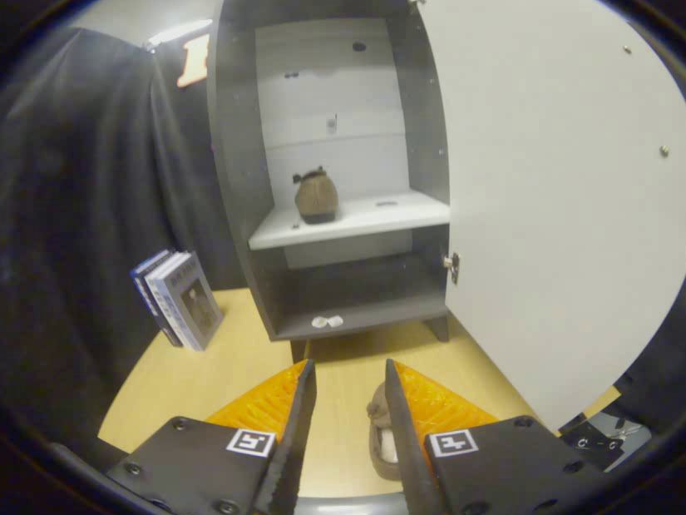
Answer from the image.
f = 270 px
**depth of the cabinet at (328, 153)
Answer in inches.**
24.4 inches

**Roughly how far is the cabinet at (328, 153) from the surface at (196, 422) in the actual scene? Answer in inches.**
25.9 inches

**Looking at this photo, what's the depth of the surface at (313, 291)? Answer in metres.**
0.611 metres

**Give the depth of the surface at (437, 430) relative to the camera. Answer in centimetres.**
7.1 centimetres

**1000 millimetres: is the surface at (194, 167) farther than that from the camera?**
No

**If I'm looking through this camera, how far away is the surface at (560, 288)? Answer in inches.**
8.4 inches

